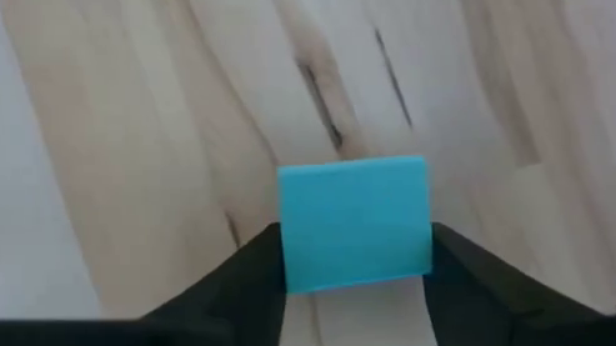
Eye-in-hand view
From this vantage point, how far off is the cyan cube seen at (354,222)? Report lengths in centimetres.

9.0 cm

How much farther away does the surface at (606,231) sit than the surface at (574,319)? Report lengths in centimetres.

5.1 cm

Could you work out the distance between the cyan cube seen at (354,222) and the surface at (258,225)? Report lengths in centimetres.

3.6 cm

Give the 3D distance separating the surface at (461,83) and the surface at (574,319). Report lengths in centimetres.

7.2 cm

